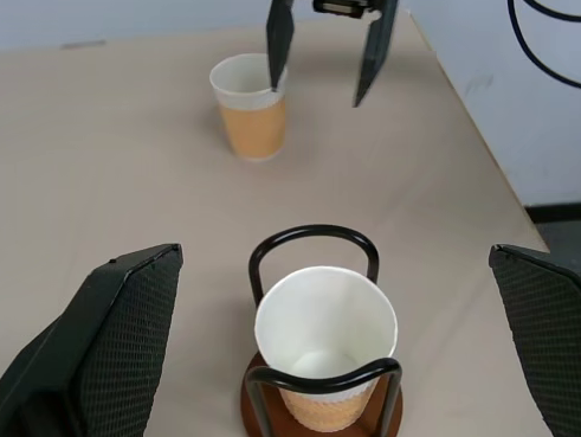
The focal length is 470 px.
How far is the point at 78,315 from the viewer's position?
68mm

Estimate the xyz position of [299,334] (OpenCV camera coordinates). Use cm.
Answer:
(0.6, 7.0, 28.0)

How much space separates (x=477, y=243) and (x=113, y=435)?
365 mm

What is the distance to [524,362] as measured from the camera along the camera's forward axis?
9.0cm

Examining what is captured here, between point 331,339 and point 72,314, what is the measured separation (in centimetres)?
23.5

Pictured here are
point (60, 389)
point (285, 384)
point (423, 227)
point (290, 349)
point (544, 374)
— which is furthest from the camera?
point (423, 227)

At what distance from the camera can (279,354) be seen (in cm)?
27.0

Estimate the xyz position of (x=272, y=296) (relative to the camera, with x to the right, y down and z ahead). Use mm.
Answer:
(-9, 41, 244)

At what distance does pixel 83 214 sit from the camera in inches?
16.92

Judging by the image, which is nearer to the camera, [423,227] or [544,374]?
[544,374]

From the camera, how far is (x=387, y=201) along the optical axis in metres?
0.418

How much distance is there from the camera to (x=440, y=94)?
1.690 ft

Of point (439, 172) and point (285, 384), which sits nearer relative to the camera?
point (285, 384)

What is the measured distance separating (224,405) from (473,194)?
0.913ft

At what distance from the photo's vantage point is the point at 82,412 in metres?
0.061

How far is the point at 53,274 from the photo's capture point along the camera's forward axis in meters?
0.387

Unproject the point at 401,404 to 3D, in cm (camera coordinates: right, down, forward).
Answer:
(7.2, 12.0, 29.8)

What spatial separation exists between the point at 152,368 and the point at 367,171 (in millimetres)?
380

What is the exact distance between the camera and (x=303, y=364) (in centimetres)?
29.6

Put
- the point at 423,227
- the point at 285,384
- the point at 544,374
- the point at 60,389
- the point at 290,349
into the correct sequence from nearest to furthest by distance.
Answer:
the point at 60,389 → the point at 544,374 → the point at 285,384 → the point at 290,349 → the point at 423,227

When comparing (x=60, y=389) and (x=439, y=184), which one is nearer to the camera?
(x=60, y=389)

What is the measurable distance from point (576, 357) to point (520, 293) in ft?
0.063

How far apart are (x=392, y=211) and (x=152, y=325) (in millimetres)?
346
